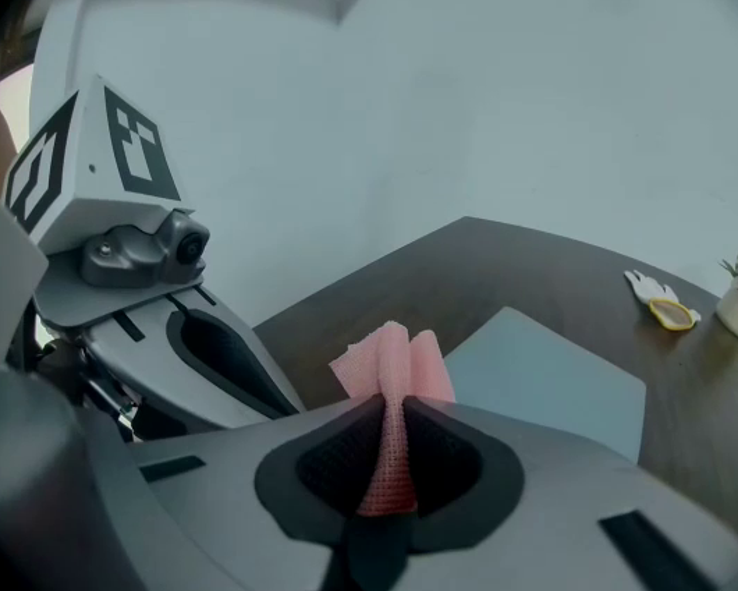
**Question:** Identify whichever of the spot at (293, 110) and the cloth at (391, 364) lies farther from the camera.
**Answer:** spot at (293, 110)

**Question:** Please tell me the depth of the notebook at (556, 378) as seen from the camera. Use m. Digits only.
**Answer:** 0.115

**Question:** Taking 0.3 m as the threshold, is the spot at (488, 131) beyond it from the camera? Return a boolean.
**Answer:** true

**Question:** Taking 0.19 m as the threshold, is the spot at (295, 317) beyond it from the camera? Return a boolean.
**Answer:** true

